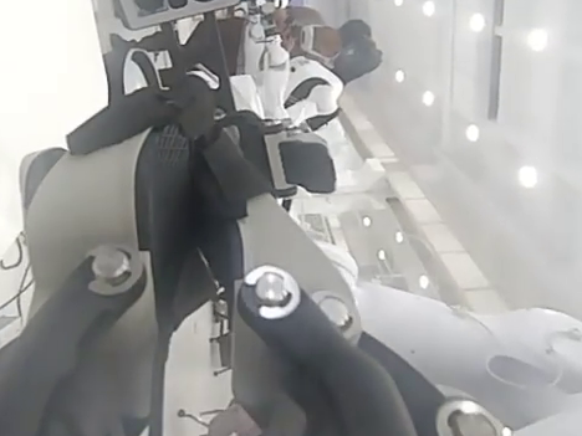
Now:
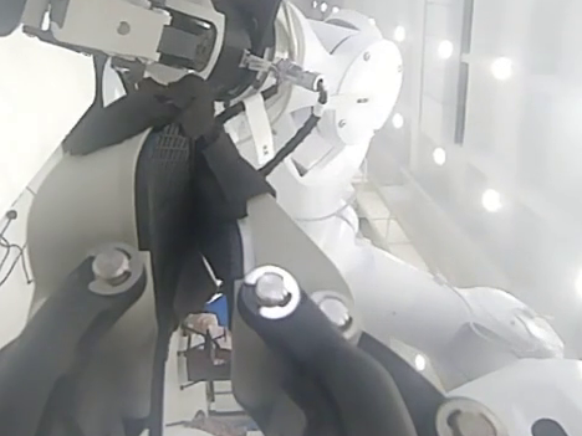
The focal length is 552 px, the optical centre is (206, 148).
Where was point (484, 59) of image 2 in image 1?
[518, 31]
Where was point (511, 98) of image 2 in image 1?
[548, 71]
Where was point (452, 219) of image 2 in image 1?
[486, 199]
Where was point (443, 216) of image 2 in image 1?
[476, 197]
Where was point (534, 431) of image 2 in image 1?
out of view
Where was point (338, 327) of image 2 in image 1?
on the gripper
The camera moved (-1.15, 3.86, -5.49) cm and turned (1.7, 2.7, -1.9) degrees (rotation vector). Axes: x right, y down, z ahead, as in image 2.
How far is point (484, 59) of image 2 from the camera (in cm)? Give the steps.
In image 1: (518, 31)
Lens distortion: small
Without the rotation = (518, 31) rotated by (-1.7, -2.7, 1.9) degrees = (486, 60)
Disparity in x = 486 − 484 = 2 px, too small to triangulate
Depth ≈ 580.4 cm
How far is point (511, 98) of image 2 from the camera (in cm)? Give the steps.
In image 1: (548, 71)
Lens distortion: small
Without the rotation = (548, 71) rotated by (-1.7, -2.7, 1.9) degrees = (514, 100)
Disparity in x = 514 − 511 = 3 px, too small to triangulate
Depth ≈ 546.3 cm
